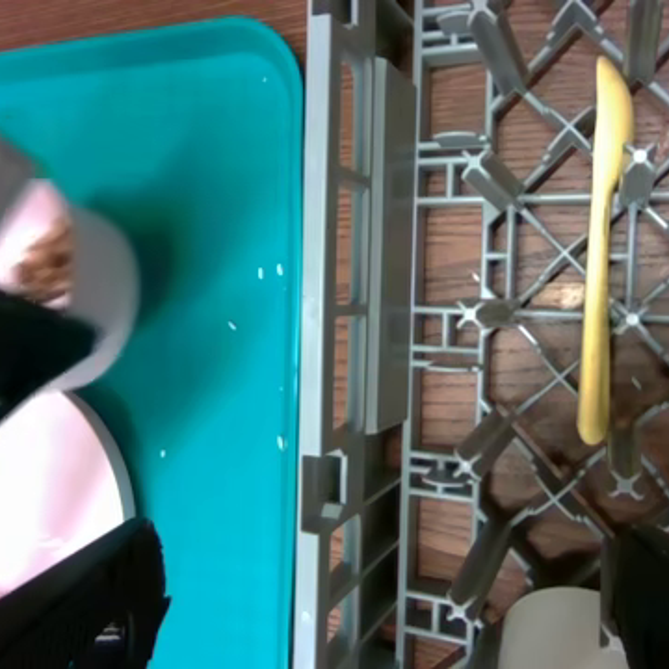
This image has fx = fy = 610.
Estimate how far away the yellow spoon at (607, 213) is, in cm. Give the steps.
Actual size: about 15.1 cm
Opposite edges: (595, 445), (616, 68)
Apparent size = sqrt((616 - 595)^2 + (445 - 68)^2) = 378 px
Depth = focal length * actual size / apparent size = 610 * 15.1 / 378 = 24.4 cm
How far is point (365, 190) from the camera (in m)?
0.248
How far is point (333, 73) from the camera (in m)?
0.217
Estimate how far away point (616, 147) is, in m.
0.236
